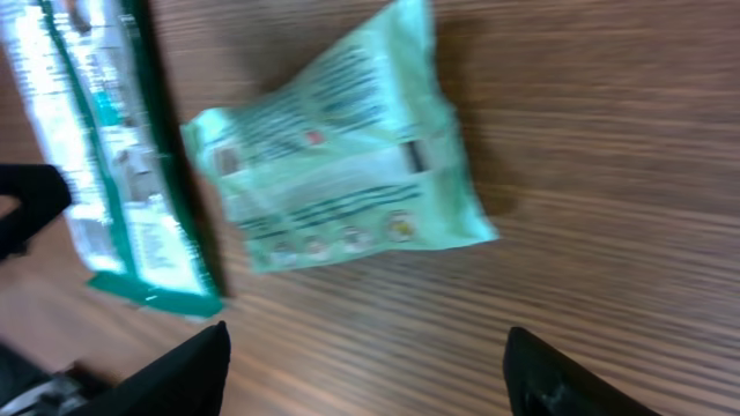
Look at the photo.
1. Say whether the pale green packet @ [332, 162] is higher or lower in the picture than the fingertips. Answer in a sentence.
The pale green packet @ [332, 162] is higher in the picture.
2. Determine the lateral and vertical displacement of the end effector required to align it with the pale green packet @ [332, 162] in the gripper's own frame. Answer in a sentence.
The sideways and vertical offset from the gripper's axis to the pale green packet @ [332, 162] is 1.2 cm left and 3.0 cm up.
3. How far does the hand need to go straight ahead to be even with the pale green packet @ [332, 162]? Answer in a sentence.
The pale green packet @ [332, 162] lies ahead of the gripper tips, along the gripper axis, by 5.6 cm.
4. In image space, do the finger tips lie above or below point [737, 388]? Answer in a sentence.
The finger tips appear above point [737, 388] in the picture.
